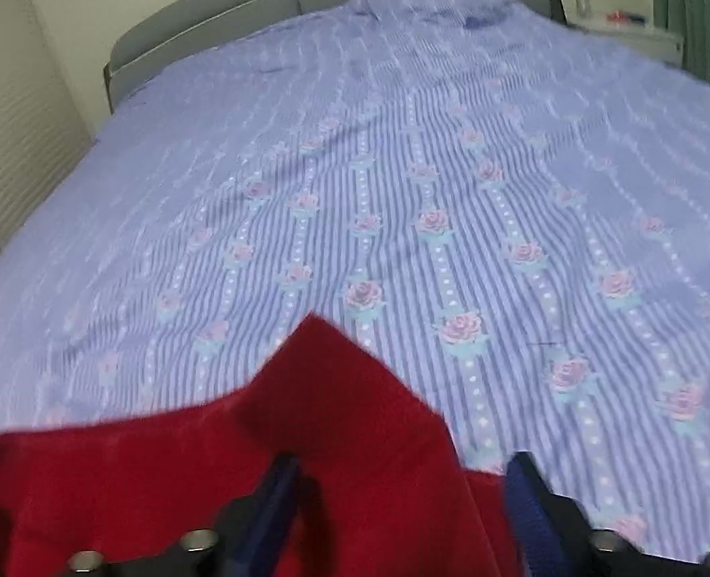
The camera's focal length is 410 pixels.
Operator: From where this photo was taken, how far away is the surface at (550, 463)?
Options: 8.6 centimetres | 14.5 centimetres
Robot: 14.5 centimetres
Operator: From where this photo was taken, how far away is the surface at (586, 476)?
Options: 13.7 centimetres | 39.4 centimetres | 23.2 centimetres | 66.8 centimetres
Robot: 13.7 centimetres
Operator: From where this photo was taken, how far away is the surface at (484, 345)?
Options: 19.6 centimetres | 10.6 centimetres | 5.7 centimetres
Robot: 19.6 centimetres
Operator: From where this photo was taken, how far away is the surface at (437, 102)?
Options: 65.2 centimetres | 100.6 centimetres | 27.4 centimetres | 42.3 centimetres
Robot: 42.3 centimetres
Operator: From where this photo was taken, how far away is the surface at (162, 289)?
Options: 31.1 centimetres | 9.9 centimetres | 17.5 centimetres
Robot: 31.1 centimetres
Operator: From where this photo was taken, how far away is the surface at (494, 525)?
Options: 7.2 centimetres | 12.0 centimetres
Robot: 12.0 centimetres
